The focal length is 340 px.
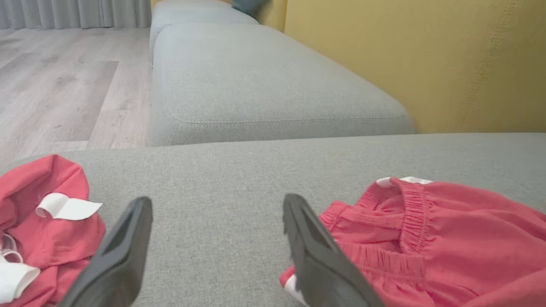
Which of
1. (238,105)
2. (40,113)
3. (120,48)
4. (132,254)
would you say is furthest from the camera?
(120,48)

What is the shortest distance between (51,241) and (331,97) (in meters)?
0.638

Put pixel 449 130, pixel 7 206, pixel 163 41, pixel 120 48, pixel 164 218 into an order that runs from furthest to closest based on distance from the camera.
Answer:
pixel 120 48, pixel 163 41, pixel 449 130, pixel 164 218, pixel 7 206

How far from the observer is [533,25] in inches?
26.61

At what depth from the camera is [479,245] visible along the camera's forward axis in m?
0.281

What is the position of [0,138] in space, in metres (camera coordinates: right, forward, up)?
(-1.055, 1.147, 0.066)

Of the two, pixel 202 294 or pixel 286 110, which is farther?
pixel 286 110

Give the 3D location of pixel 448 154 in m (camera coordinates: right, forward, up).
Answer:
(0.239, 0.505, -0.002)

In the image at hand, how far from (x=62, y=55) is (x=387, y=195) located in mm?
2650

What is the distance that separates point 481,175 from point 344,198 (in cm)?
19.7

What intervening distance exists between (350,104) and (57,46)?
2716mm

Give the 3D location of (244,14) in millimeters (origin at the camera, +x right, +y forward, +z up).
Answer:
(-169, 1970, 798)

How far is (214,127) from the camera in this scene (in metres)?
0.644

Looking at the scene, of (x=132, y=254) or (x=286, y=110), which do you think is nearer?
(x=132, y=254)

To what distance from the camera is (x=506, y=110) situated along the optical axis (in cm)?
75.1

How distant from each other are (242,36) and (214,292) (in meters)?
1.160

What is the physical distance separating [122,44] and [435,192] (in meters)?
2.960

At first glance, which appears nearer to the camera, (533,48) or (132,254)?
(132,254)

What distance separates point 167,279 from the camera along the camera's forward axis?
25.2 centimetres

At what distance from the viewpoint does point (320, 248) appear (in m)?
0.083

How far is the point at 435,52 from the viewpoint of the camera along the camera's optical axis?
796mm

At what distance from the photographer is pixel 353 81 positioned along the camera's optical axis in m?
0.907

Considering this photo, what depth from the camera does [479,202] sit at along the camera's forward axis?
318 mm
